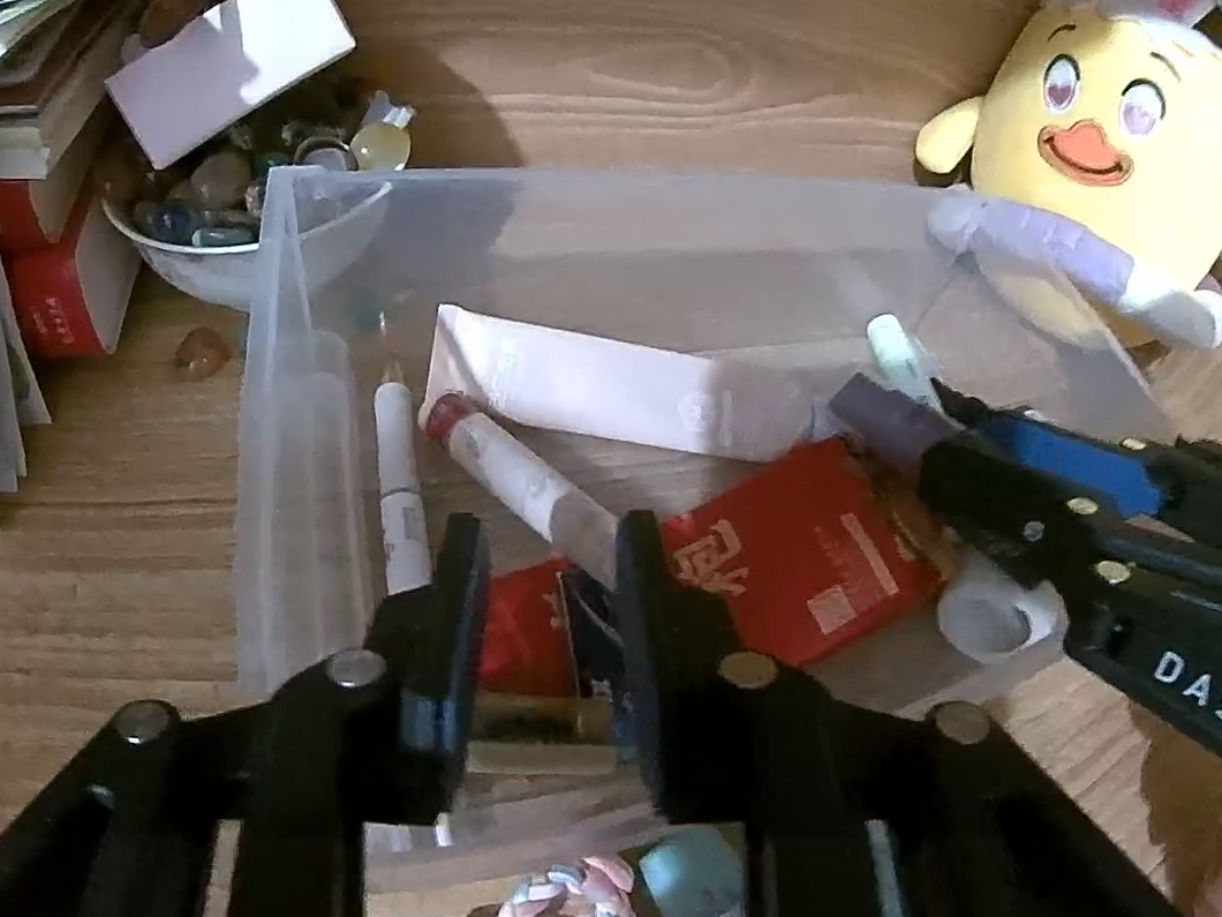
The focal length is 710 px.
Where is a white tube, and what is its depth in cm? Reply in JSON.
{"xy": [527, 373], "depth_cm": 21.1}
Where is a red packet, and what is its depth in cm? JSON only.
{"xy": [801, 549], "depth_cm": 17.6}
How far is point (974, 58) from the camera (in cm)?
31.5
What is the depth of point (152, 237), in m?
0.185
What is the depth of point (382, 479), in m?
0.187
